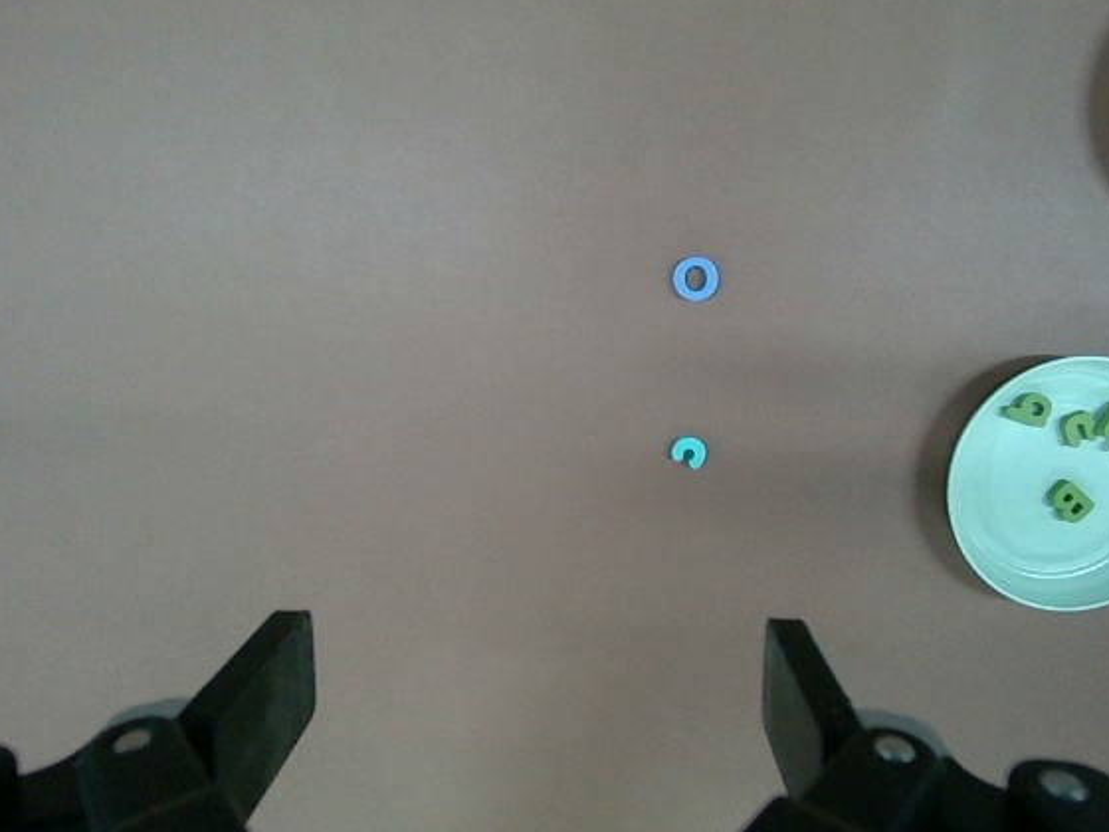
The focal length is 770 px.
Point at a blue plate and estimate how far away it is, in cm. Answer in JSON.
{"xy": [1054, 553], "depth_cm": 59.9}
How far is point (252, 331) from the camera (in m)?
0.573
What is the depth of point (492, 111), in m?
0.557
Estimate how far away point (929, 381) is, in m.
0.589
